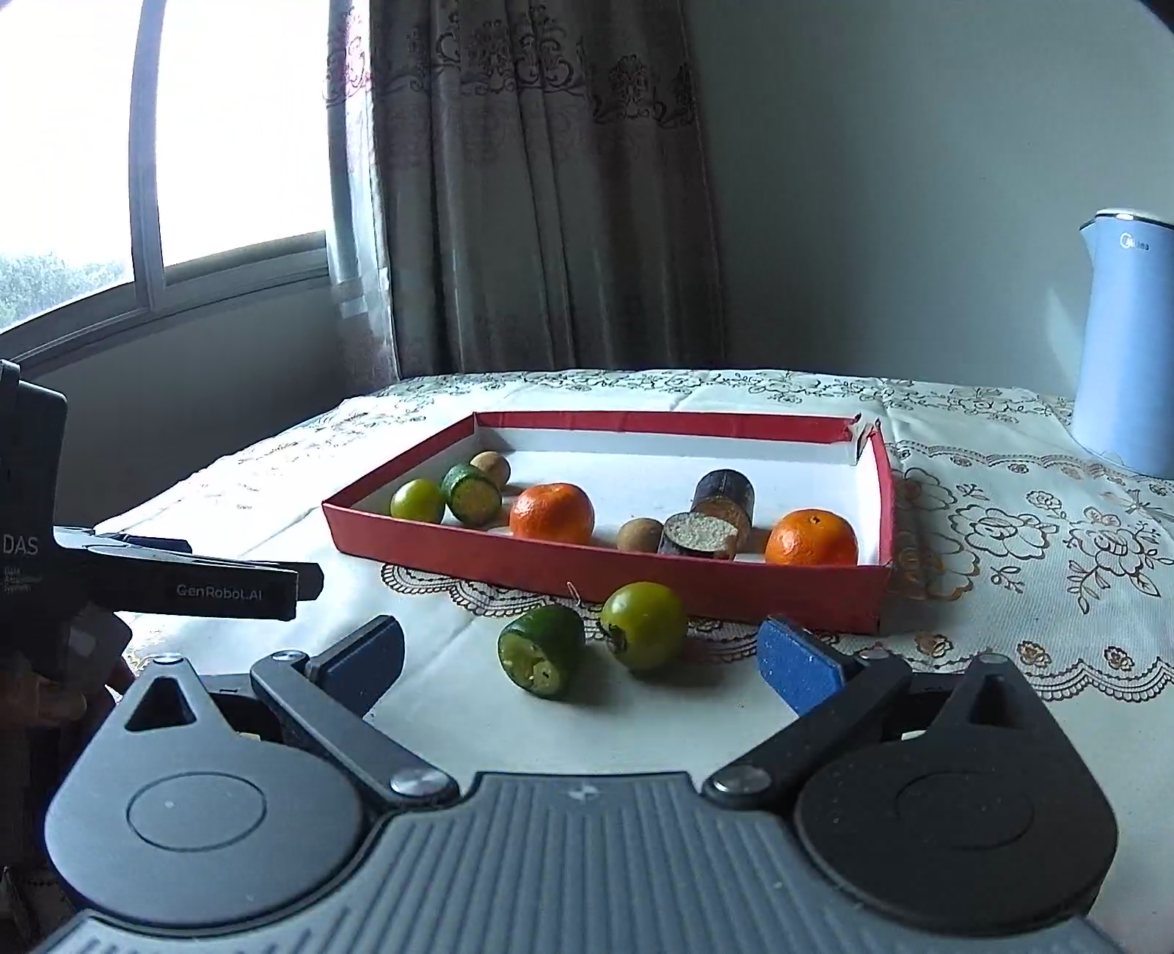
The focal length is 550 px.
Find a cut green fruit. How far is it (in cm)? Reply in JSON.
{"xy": [540, 647], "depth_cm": 19.4}
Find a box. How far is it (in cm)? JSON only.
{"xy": [637, 461], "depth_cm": 40.2}
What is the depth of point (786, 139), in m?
1.017
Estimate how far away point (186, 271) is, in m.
0.750
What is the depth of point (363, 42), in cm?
65.9
